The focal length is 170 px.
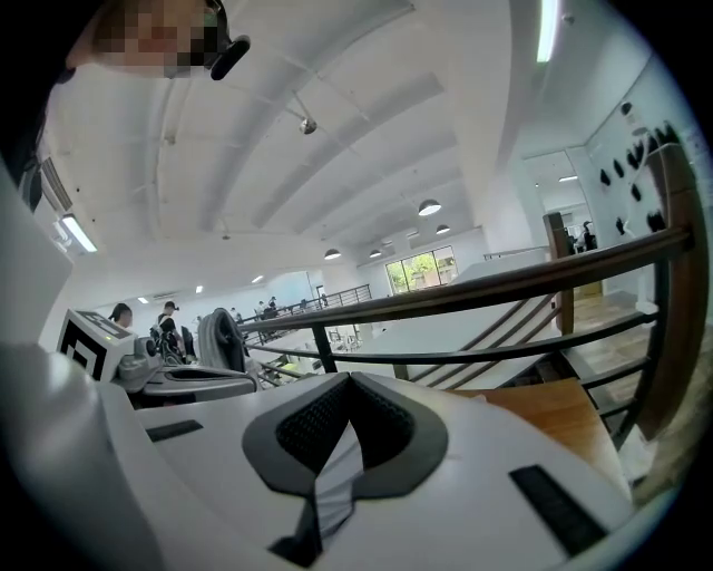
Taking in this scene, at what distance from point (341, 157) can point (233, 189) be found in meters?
2.41

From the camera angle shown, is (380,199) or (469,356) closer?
(469,356)

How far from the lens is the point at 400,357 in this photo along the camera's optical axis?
613mm

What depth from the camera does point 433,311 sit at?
0.49 metres

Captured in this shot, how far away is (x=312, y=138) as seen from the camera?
2.40 meters

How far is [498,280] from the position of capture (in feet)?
1.22

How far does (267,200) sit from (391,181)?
3.21 meters

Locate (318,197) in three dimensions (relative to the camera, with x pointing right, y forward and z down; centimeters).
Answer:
(-92.4, 412.6, -247.4)

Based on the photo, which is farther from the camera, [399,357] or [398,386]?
[399,357]

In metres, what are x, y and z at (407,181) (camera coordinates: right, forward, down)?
(1.490, 3.988, -2.970)

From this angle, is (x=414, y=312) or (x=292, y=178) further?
(x=292, y=178)

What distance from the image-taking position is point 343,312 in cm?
72.6

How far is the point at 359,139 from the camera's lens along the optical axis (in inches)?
103.16

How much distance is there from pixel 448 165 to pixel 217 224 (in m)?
6.18

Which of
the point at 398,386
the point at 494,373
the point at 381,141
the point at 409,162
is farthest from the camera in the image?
the point at 409,162

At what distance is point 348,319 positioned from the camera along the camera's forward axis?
0.72m

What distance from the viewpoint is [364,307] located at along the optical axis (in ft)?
2.17

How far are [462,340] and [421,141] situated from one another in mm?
3892

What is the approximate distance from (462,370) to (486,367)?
0.950 feet

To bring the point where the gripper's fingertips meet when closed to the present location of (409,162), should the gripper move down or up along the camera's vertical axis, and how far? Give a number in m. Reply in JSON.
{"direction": "up", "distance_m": 3.112}

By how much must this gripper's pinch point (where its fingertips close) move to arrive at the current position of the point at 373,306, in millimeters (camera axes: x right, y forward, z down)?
(88, 526, 8)

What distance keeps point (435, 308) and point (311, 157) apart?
3.76 meters

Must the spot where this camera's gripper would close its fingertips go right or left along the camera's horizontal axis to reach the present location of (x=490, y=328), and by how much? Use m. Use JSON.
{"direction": "right", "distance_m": 1.589}

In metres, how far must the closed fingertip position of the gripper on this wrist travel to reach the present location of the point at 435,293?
0.47

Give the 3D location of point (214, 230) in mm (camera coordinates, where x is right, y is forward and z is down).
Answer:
(-3721, 3635, -1616)

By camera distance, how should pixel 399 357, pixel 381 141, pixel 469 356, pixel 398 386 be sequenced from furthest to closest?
pixel 381 141 → pixel 399 357 → pixel 469 356 → pixel 398 386

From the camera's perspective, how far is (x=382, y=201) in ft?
15.58
